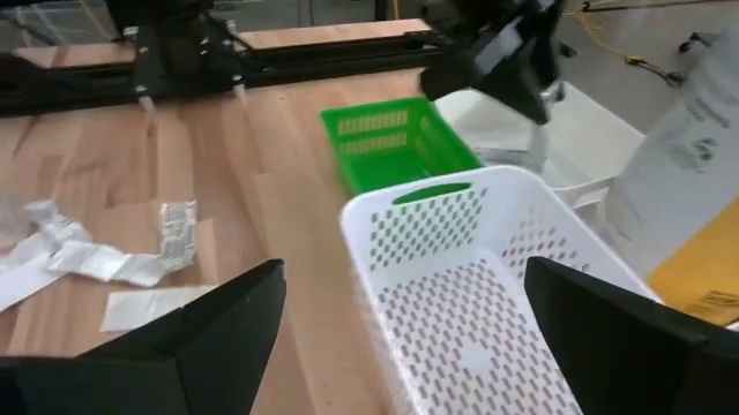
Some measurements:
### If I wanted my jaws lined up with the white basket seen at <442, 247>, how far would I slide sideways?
4.4cm right

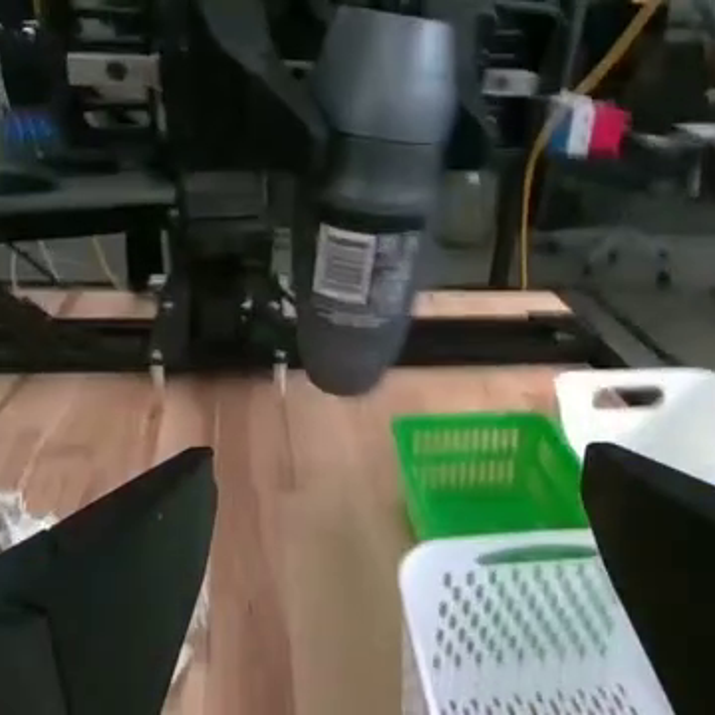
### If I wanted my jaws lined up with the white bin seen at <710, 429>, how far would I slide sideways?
25.6cm right

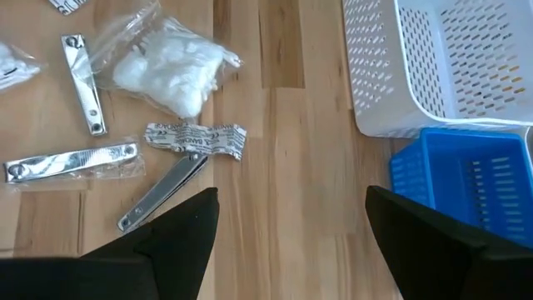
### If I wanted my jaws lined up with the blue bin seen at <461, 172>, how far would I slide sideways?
19.3cm right

